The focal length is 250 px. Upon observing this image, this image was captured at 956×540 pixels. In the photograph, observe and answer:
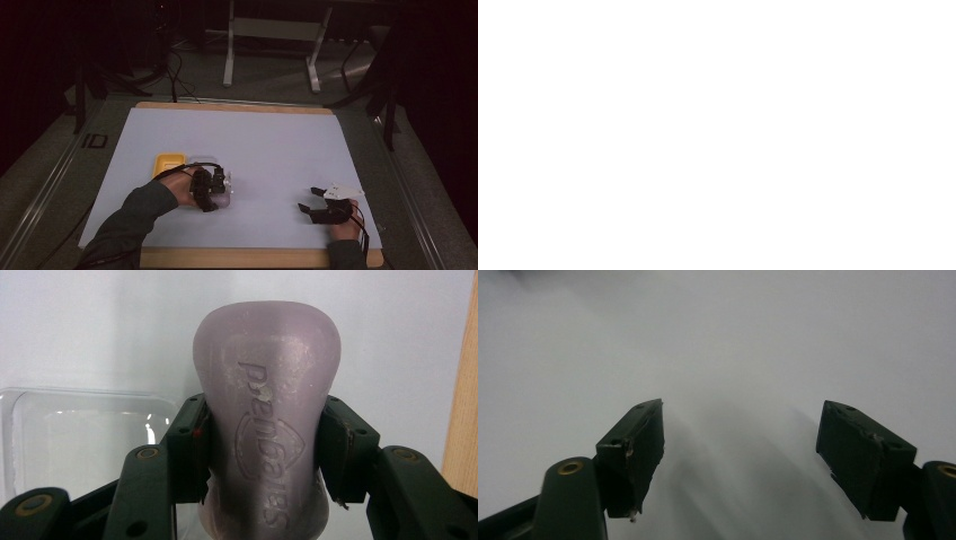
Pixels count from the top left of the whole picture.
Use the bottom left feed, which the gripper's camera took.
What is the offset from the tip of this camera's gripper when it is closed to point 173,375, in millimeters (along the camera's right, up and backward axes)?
(-50, 26, -40)

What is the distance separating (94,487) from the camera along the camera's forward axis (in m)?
0.166

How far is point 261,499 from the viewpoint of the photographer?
0.223 feet

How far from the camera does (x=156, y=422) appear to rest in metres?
0.157

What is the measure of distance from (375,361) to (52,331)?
0.202m

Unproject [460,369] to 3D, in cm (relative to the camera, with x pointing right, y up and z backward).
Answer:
(14.0, 2.3, -15.3)

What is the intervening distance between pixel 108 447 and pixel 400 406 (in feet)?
0.606

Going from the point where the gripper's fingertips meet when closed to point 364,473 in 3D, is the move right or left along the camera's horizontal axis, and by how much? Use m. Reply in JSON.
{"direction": "right", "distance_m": 0.027}

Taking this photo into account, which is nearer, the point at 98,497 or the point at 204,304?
the point at 98,497

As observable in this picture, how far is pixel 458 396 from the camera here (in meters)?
0.153

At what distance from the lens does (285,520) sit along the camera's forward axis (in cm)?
6.8

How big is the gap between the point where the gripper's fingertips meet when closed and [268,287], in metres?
0.082

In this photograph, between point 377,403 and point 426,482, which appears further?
point 377,403

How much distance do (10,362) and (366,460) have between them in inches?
8.40

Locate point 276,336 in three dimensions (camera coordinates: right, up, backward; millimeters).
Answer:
(10, 18, -65)

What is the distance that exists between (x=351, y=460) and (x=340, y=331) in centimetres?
9.7

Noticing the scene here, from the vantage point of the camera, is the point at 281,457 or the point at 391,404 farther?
the point at 391,404

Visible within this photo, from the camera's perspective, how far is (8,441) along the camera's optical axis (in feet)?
0.549

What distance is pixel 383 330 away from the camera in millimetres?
139

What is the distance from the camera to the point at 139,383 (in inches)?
6.12

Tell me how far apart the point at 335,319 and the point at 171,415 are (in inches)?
4.51

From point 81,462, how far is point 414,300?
0.229 metres

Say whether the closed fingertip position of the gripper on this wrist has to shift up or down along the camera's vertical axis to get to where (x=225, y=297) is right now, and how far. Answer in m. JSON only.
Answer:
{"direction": "up", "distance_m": 0.072}

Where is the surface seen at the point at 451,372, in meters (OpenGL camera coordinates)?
(0.121, 0.018, -0.138)

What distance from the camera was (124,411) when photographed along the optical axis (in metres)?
0.158
